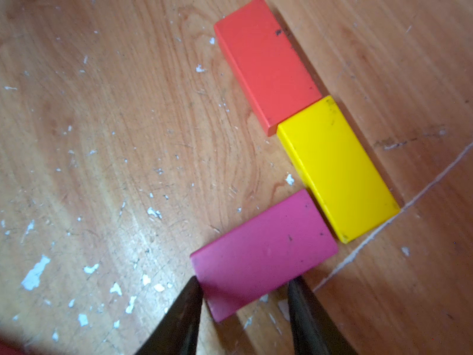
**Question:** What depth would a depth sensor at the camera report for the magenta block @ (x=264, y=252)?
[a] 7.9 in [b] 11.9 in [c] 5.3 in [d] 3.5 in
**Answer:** d

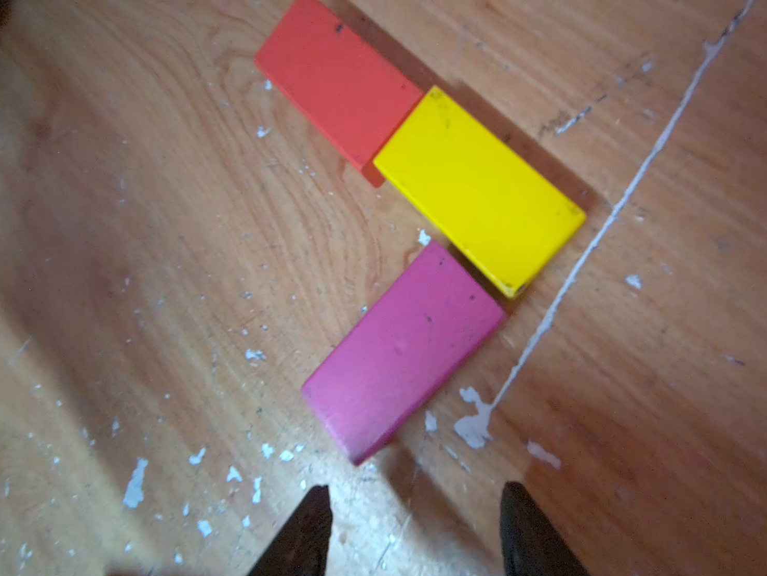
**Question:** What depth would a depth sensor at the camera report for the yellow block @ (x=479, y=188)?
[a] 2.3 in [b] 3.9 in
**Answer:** b

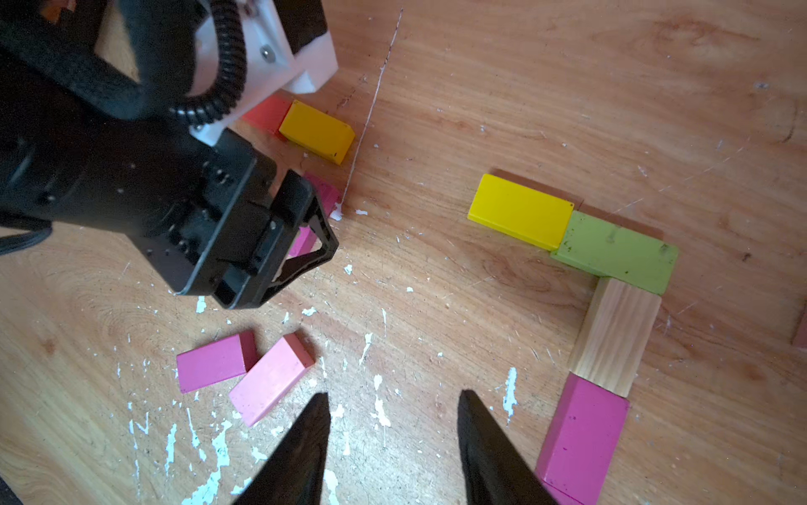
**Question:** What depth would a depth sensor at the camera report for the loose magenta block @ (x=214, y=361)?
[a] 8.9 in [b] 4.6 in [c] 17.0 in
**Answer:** a

